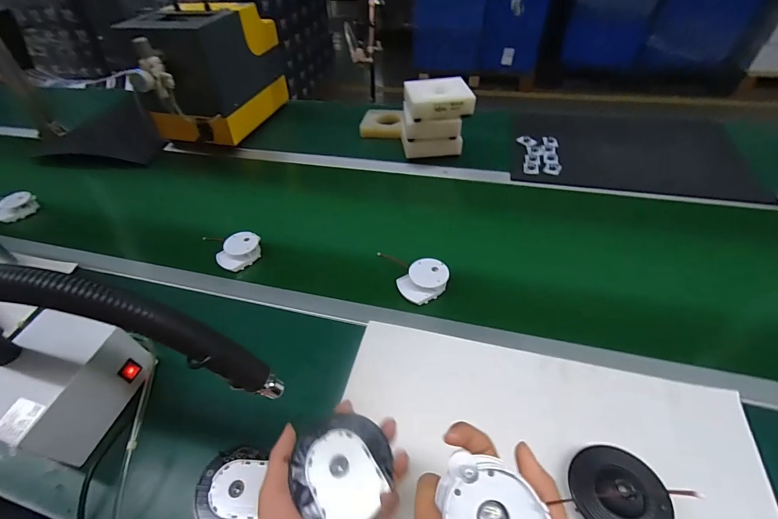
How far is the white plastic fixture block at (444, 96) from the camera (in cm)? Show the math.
Opposite edges: (403, 102), (475, 96)
Real size ≈ 16.9 cm
Apparent size = sqrt((475 - 403)^2 + (102 - 96)^2) = 72 px
Focal length ≈ 360 px
Distance from the camera = focal length * real size / apparent size = 360 * 16.9 / 72 = 84.5 cm
